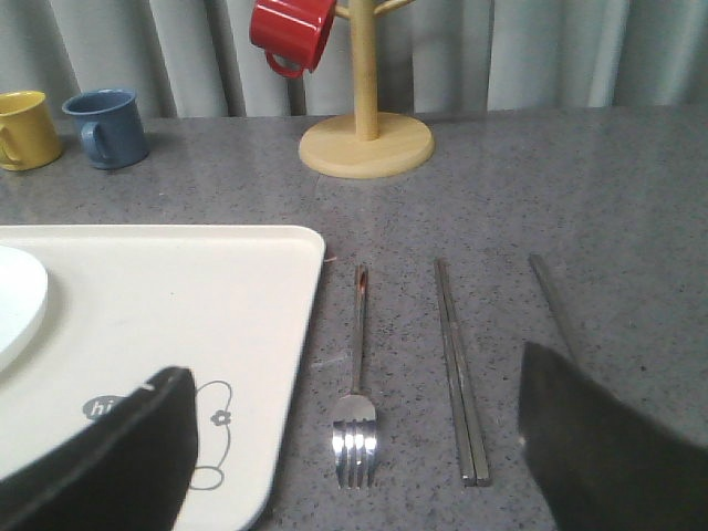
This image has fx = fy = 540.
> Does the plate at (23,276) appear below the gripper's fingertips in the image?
No.
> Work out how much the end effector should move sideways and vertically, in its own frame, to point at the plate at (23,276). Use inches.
10 inches to the left, then 4 inches down.
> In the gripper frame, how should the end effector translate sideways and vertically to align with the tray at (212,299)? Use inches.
4 inches to the left, then 4 inches down.
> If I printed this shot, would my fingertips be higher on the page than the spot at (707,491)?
Yes.
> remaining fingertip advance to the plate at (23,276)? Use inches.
About 11 inches.
